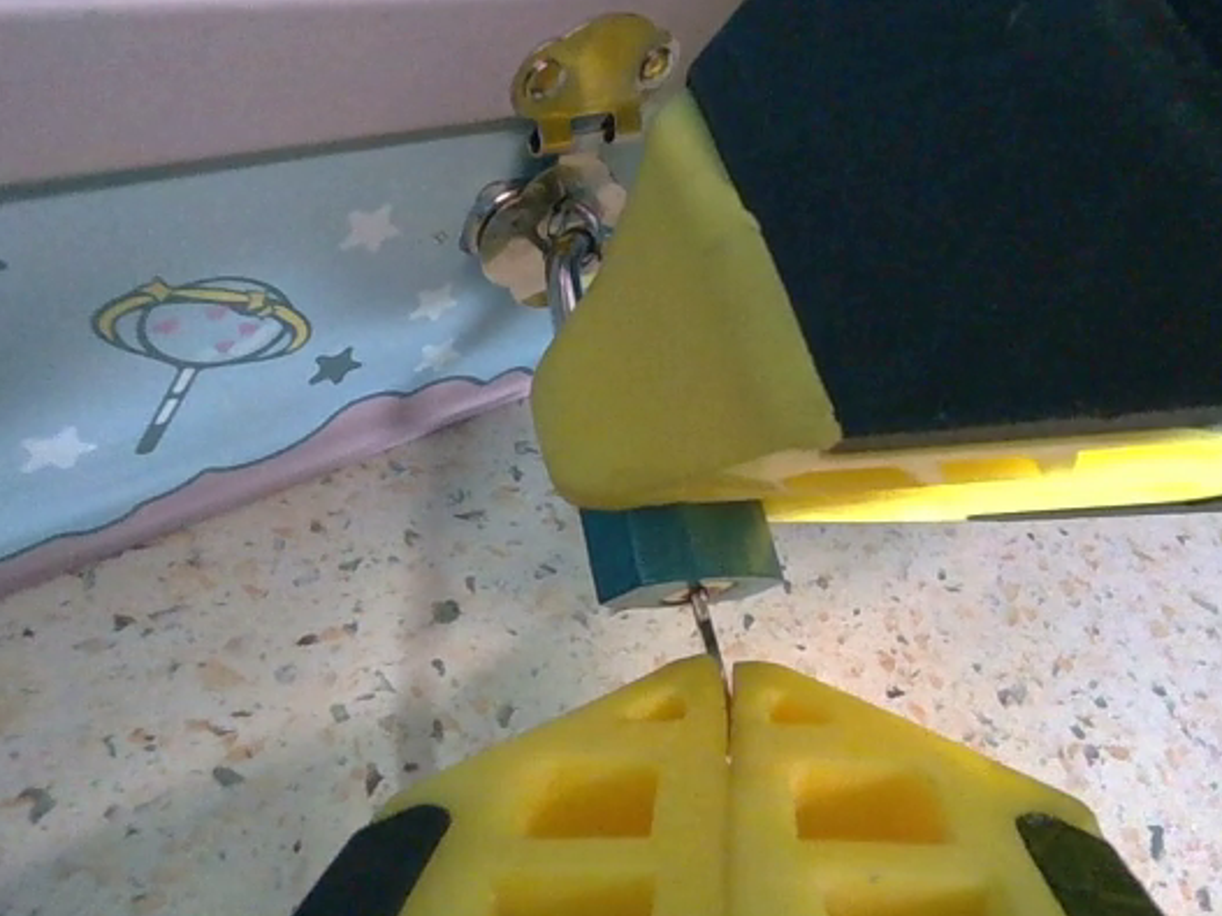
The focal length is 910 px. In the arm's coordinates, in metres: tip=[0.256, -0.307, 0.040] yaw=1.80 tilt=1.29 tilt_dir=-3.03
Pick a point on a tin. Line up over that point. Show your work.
Tin: pixel (233, 38)
Spot straight below the gripper: (731, 715)
Offset right in the image ≈ -0.057 m
Offset up in the image ≈ 0.023 m
Image right, in the arm's axes = (cos(yaw), sin(yaw)) = (cos(1.80), sin(1.80)) = (-0.227, 0.974)
Image up, in the arm's axes = (-sin(yaw), cos(yaw)) = (-0.974, -0.227)
Move = offset right × image right + offset up × image up = -0.057 × (-0.227, 0.974) + 0.023 × (-0.974, -0.227) = (-0.009, -0.061) m
Goal = tip + move = (0.256, -0.307) + (-0.009, -0.061) = (0.247, -0.368) m
Distance to move = √((-0.009)² + (-0.061)²) = 0.062 m
Lined up to begin with (within 0.02 m)? 0.062 ≥ 0.02, so no
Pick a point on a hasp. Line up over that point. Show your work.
Hasp: pixel (592, 68)
Spot straight below the gripper: (731, 715)
Offset right in the image ≈ -0.031 m
Offset up in the image ≈ 0.049 m
Image right, in the arm's axes = (cos(yaw), sin(yaw)) = (cos(1.80), sin(1.80)) = (-0.227, 0.974)
Image up, in the arm's axes = (-sin(yaw), cos(yaw)) = (-0.974, -0.227)
Move = offset right × image right + offset up × image up = -0.031 × (-0.227, 0.974) + 0.049 × (-0.974, -0.227) = (-0.041, -0.041) m
Goal = tip + move = (0.256, -0.307) + (-0.041, -0.041) = (0.215, -0.348) m
Distance to move = √((-0.041)² + (-0.041)²) = 0.058 m
Lined up to begin with (within 0.02 m)? 0.058 ≥ 0.02, so no
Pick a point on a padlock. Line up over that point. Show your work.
Padlock: pixel (685, 550)
Spot straight below the gripper: (731, 715)
Offset right in the image ≈ -0.010 m
Offset up in the image ≈ 0.011 m
Image right, in the arm's axes = (cos(yaw), sin(yaw)) = (cos(1.80), sin(1.80)) = (-0.227, 0.974)
Image up, in the arm's axes = (-sin(yaw), cos(yaw)) = (-0.974, -0.227)
Move = offset right × image right + offset up × image up = -0.010 × (-0.227, 0.974) + 0.011 × (-0.974, -0.227) = (-0.008, -0.012) m
Goal = tip + move = (0.256, -0.307) + (-0.008, -0.012) = (0.248, -0.319) m
Distance to move = √((-0.008)² + (-0.012)²) = 0.014 m
Lined up to begin with (within 0.02 m)? 0.014 < 0.02, so yes
